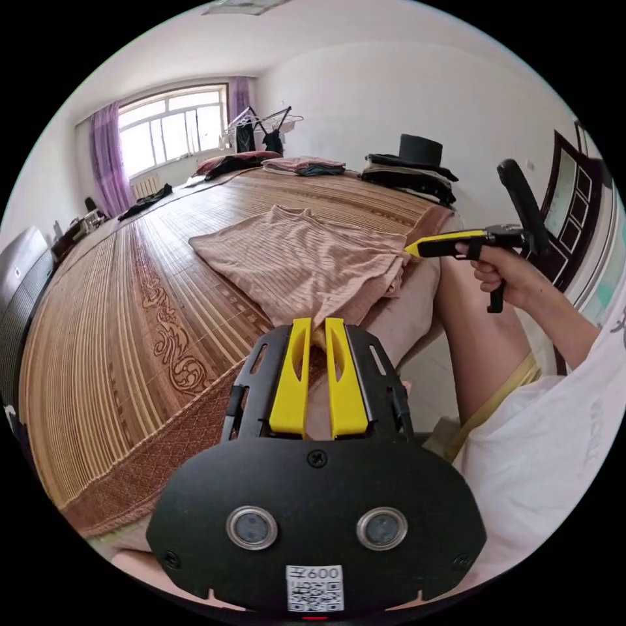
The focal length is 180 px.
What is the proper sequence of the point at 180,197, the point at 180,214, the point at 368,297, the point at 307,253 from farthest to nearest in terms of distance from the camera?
the point at 180,197 > the point at 180,214 > the point at 307,253 > the point at 368,297

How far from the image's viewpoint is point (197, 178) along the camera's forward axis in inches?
53.22

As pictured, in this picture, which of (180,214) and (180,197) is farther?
(180,197)

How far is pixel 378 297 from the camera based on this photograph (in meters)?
0.31

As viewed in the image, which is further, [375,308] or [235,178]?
[235,178]

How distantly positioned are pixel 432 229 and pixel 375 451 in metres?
0.67

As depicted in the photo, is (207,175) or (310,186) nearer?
(310,186)

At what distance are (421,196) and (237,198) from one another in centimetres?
98.9

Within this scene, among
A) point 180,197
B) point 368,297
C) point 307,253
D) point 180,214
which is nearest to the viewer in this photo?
point 368,297

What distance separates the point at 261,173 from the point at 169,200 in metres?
0.71

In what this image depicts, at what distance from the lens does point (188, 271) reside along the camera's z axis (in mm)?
363

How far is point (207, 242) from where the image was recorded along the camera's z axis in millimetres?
421

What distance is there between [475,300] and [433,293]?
0.12m

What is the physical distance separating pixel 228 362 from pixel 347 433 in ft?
0.70

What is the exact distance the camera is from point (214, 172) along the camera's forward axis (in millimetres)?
1179

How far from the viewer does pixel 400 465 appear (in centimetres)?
4.3

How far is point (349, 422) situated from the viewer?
0.06 meters

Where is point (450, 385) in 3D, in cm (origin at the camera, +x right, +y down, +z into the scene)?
(92.1, 45.9, 100.9)

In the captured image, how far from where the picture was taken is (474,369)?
13.12 inches

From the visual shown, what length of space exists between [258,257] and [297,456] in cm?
38.9

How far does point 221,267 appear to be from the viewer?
34.1 centimetres

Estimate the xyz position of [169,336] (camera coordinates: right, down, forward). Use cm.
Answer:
(-24.3, 3.1, 25.0)

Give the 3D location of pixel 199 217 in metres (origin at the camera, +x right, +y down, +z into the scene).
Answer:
(-0.479, -0.418, 0.613)
